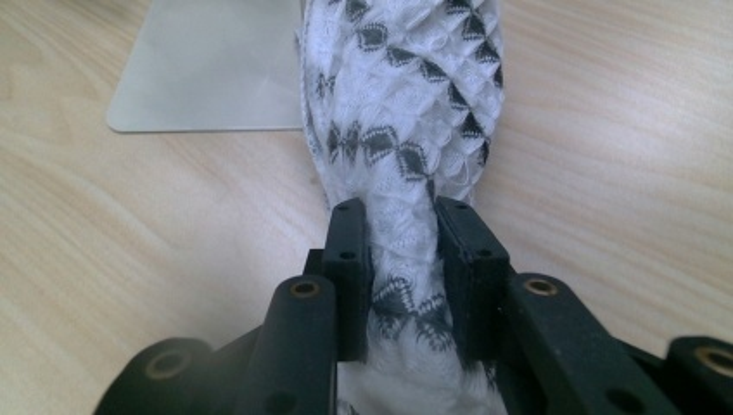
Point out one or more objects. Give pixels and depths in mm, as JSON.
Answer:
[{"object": "cloth", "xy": [401, 111], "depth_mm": 94}]

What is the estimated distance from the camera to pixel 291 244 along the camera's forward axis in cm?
12.9

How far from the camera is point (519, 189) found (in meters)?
0.139

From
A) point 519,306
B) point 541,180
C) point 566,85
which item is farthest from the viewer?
point 566,85

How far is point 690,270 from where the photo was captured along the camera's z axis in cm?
12.6

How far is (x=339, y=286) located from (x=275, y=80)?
12.1 cm

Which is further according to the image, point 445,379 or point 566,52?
point 566,52

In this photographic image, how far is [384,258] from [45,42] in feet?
0.662

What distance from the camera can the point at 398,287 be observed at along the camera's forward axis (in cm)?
8.0

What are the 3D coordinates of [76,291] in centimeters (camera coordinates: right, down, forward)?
(-9.4, 2.7, 12.1)

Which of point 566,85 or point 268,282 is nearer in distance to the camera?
point 268,282

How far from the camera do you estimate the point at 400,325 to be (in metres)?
0.077

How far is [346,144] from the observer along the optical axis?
0.322 ft

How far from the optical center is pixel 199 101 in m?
0.160

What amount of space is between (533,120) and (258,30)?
134 millimetres

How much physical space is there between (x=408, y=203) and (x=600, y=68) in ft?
0.470

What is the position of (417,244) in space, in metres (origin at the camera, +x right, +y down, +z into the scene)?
(0.011, 0.008, 0.084)

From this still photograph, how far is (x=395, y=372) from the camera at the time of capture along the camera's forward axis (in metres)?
0.079
